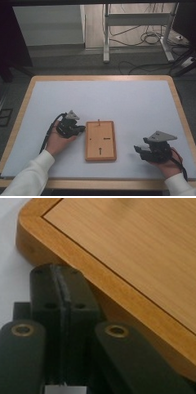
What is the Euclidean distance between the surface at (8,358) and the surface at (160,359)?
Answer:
Straight line: 1.3 inches.
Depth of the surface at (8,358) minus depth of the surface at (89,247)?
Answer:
-1.8 inches.
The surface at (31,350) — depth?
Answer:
That's 2.5 inches.
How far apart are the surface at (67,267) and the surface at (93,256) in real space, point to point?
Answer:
Roughly 0.4 inches in a straight line.
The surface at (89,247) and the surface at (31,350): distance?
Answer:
roughly 2.1 inches
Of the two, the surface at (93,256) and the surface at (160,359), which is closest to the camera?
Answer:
Going with the surface at (160,359).
